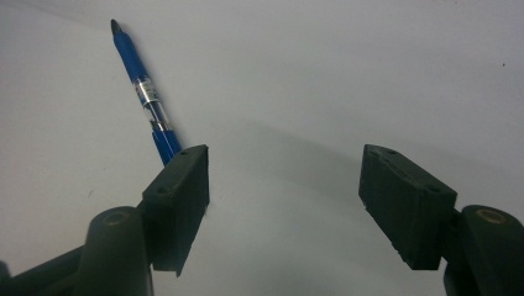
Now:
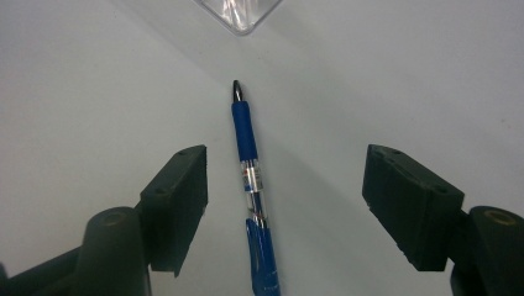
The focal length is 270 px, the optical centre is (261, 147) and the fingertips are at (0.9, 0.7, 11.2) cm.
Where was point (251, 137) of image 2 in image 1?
[136, 60]
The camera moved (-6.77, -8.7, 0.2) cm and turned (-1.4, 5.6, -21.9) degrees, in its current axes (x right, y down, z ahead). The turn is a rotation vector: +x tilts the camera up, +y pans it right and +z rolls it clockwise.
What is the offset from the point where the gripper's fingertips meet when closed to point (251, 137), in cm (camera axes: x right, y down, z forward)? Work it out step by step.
In image 1: (136, 60)
Lens distortion: small
Corrected for the turn = (136, 60) rotated by (1.4, -5.6, 21.9) degrees = (148, 1)
Disparity in y = 1 - 137 = -136 px
Pixels from centre = 1 - 147 = -146 px
Depth = (focal length * move down - pixels from centre * move ahead) / disparity = (270 * (-8.7) - (-146) * 0.2) / (-136) = (-2349 - (-29.2)) / (-136) = -2319.8 / (-136) = 17.1 cm
Right of the camera = (x - centre x) * depth / focal length = (251 - 261) * 17.1 / 270 = -0.6 cm
Down from the camera = (y - centre y) * depth / focal length = (137 - 147) * 17.1 / 270 = -0.6 cm
From the fingertips = (right, down, depth) - fingertips = (-0.6, -0.6, 17.1) - (0.9, 0.7, 11.2) = (-1.5, -1.3, 5.9) cm
If I closed now, would that point be between the fingertips? no
